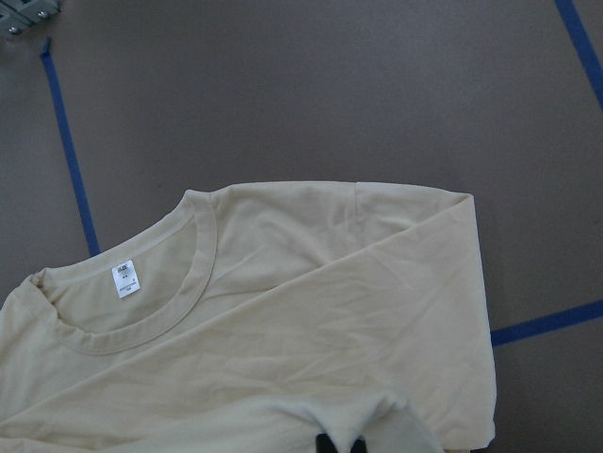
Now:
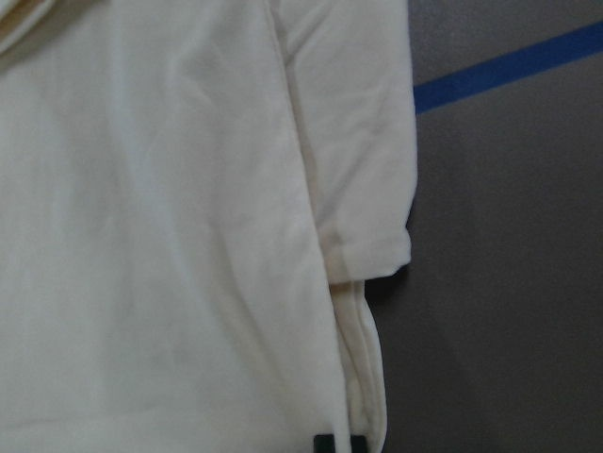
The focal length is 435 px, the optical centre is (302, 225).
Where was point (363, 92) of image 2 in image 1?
[464, 341]
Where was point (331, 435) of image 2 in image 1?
out of view
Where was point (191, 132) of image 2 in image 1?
[365, 358]
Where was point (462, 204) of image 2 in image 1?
[524, 405]
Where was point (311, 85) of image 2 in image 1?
[434, 336]
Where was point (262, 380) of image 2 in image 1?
out of view
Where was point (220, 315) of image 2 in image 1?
out of view
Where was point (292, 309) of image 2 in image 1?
out of view
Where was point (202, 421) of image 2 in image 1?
out of view
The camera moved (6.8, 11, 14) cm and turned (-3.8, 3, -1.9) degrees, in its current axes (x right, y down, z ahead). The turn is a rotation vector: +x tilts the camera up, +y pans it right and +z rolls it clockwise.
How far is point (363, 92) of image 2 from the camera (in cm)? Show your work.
Match in image 1: (464, 341)
Lens distortion: small
Corrected for the turn = (464, 341) rotated by (3.8, -3, 1.9) degrees = (433, 314)
Shift in y = 314 - 92 = 222 px
Pixels from centre = 314 - 225 = 89 px
Depth = (focal length * move down - pixels from centre * move ahead) / shift = (435 * 11 - 89 * 14) / 222 = (4785 - 1246) / 222 = 3539 / 222 = 15.9 cm
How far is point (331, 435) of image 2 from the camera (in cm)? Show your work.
Match in image 1: out of view, so can't triangulate
Estimated depth: about 14.8 cm
